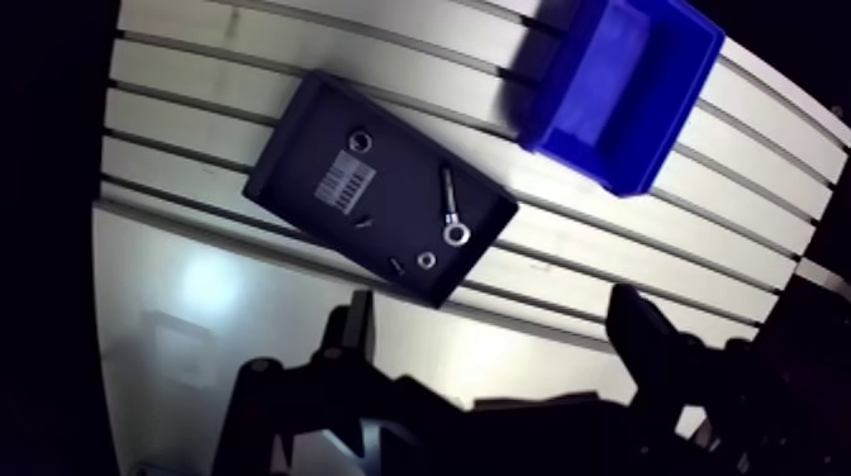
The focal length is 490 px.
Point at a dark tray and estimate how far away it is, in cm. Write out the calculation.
Position in the image: (294, 158)
Endpoints: (276, 126), (482, 256)
Apparent size = sqrt((482 - 276)^2 + (256 - 126)^2) = 244 px
Physical size ≈ 21.0 cm
Depth = focal length * physical size / apparent size = 490 * 21.0 / 244 = 42.2 cm
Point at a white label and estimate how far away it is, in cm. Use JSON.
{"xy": [338, 184], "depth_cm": 42.7}
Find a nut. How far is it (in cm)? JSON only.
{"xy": [360, 138], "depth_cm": 40.7}
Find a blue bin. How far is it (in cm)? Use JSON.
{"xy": [619, 90], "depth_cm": 38.7}
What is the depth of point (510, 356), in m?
0.499
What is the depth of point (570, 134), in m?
0.406
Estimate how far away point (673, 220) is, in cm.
43.9
